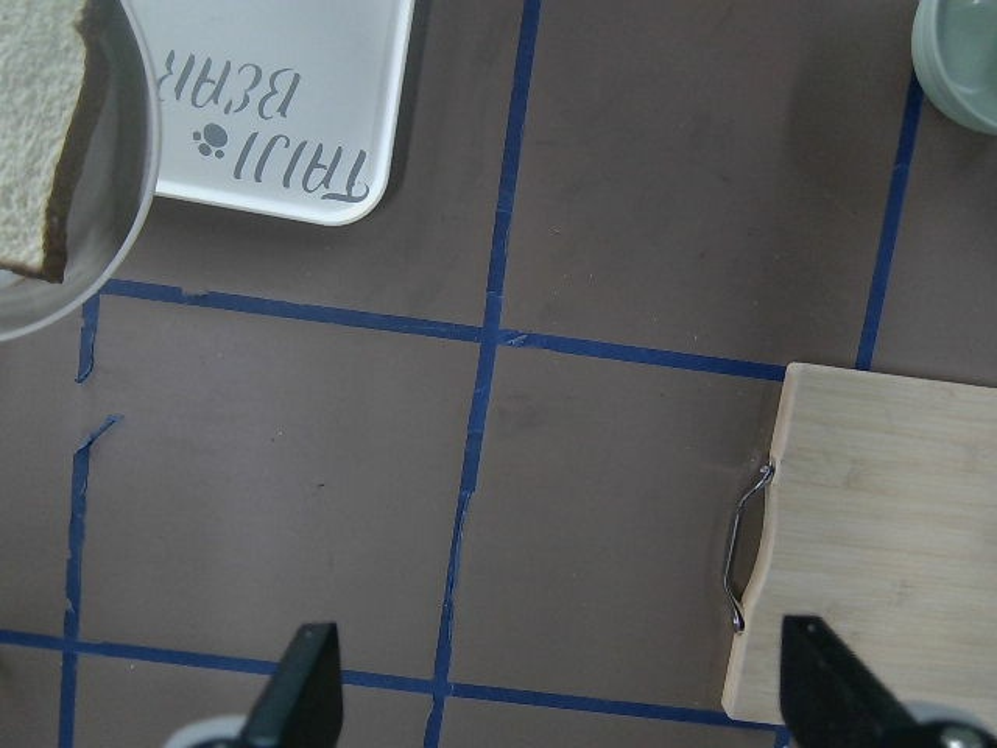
Prompt: What is the forward (approach-axis) distance from the jaw tips to the bread near column 53, row 63? Use metres.
Response: approx. 0.117 m

Prompt: What horizontal-and-vertical displacement aligns the gripper with the bread near column 53, row 63? Use metres.
Response: 0.174 m left, 0.158 m up

